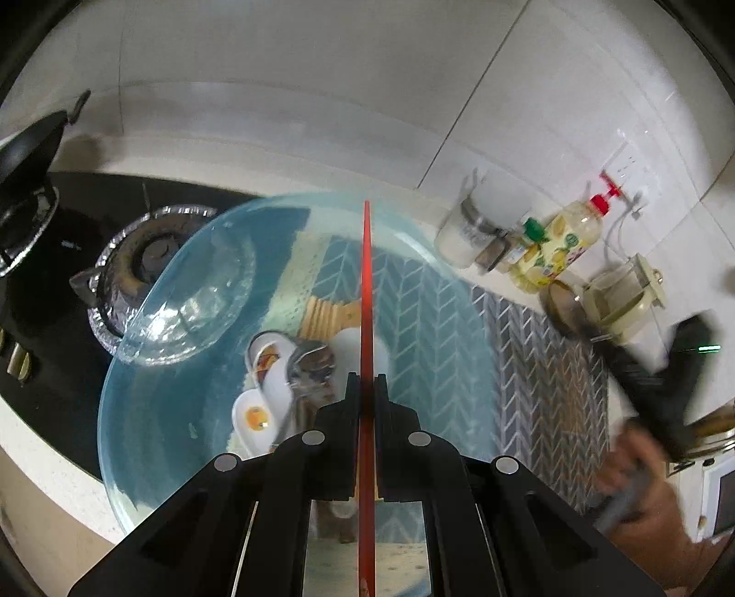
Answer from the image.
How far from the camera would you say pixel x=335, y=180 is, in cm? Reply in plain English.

From the viewpoint of this photo, pixel x=335, y=180 is 42.9 centimetres away.

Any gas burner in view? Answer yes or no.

Yes.

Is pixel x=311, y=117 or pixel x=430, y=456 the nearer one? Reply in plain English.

Of pixel x=430, y=456 and pixel x=311, y=117, the one nearer the lens is pixel x=430, y=456.

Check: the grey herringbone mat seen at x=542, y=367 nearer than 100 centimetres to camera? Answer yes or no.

Yes.

